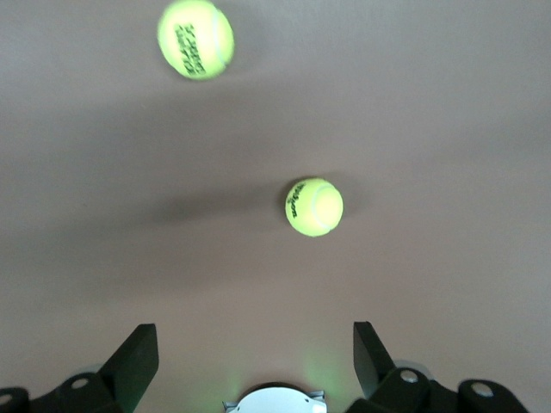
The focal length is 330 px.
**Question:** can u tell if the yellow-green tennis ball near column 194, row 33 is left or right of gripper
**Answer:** Left

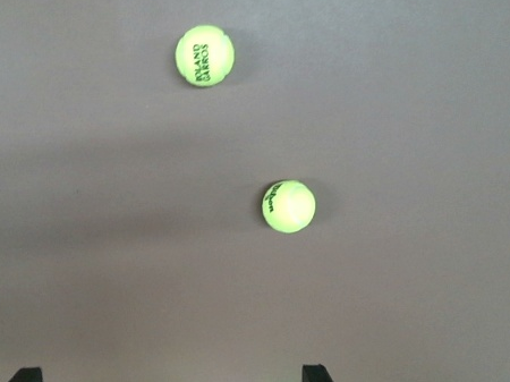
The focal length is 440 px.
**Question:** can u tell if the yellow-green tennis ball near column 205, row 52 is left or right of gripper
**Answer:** Right

